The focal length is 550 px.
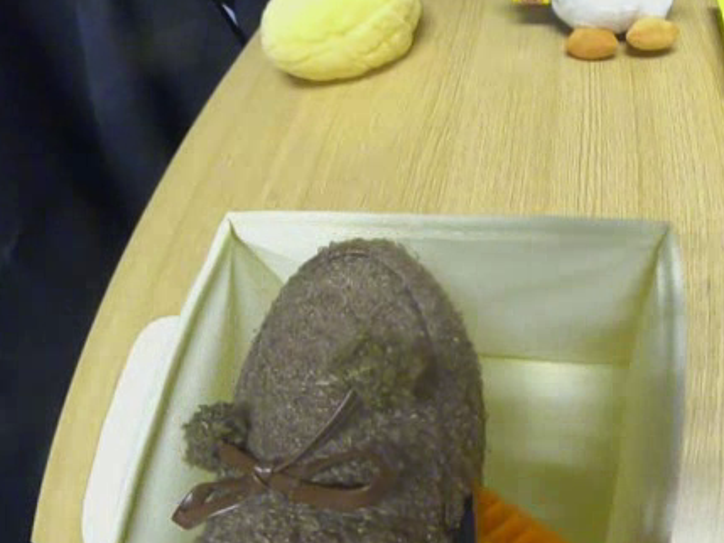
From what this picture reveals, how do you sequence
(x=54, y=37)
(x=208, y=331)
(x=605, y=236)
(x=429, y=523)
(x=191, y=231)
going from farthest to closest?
(x=54, y=37) > (x=191, y=231) > (x=208, y=331) > (x=605, y=236) > (x=429, y=523)

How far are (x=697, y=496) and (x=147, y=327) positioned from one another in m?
0.442

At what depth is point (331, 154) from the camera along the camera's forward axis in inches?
19.71

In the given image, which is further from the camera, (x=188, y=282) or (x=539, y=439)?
(x=188, y=282)

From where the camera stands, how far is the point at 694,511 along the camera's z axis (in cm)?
25.5

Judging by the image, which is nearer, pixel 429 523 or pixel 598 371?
pixel 429 523

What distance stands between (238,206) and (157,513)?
353mm

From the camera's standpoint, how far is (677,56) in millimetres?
429

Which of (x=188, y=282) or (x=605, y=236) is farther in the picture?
(x=188, y=282)

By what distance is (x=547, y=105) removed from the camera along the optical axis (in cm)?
45.0

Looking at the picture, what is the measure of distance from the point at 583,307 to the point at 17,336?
0.822 metres

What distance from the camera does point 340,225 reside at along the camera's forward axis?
23.5cm

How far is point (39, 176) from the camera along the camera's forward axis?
79.0 cm

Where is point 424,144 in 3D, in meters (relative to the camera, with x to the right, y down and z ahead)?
(0.053, -0.128, 0.472)

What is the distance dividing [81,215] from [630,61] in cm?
86.8

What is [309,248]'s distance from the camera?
10.01 inches

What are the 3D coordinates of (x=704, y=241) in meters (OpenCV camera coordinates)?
(0.239, -0.024, 0.336)

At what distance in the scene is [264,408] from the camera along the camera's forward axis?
0.140 m

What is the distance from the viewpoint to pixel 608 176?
39.2 cm

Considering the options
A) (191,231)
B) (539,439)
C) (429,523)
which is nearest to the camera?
(429,523)

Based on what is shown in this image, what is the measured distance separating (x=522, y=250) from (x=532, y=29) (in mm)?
428

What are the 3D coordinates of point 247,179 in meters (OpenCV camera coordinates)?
(-0.112, -0.100, 0.519)

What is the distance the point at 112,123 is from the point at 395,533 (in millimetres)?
1024
